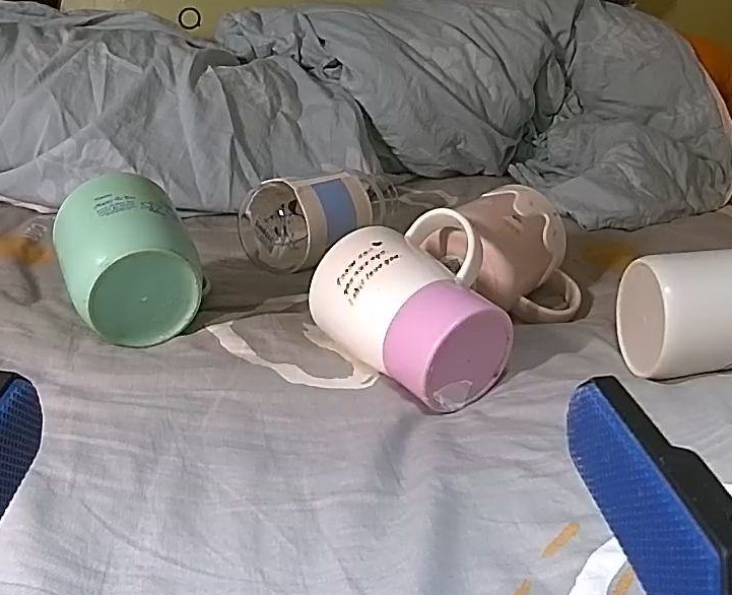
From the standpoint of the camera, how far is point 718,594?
63 millimetres

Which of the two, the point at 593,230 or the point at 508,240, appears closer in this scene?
the point at 508,240

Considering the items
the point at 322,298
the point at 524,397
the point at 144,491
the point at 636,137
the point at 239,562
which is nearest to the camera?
the point at 239,562

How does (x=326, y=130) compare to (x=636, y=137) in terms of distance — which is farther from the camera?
(x=636, y=137)

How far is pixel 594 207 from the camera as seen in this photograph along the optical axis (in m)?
0.640

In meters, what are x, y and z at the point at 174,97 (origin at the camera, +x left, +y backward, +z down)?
(0.194, -0.590, -0.200)

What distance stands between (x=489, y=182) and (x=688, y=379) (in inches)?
19.48

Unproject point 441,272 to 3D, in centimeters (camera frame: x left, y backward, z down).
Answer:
(-4.2, -34.5, -1.3)

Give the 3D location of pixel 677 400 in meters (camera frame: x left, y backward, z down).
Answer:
(-0.176, -0.319, 0.063)

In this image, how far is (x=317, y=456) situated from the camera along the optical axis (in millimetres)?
277

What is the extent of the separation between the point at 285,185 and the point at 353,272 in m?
0.172

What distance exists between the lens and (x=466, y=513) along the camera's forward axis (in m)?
0.244

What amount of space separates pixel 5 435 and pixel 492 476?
219 mm

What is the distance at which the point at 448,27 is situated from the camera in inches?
29.60

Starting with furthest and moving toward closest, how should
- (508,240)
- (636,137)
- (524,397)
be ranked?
(636,137) > (508,240) > (524,397)

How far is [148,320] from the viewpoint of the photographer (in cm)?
35.9

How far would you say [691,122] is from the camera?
826 mm

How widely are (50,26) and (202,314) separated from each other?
1.483 feet

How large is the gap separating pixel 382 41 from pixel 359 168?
18.3 cm

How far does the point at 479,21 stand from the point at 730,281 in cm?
57.3

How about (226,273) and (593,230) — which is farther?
(593,230)

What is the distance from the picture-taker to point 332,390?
1.100 feet

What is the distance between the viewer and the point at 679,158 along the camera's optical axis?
2.434 feet
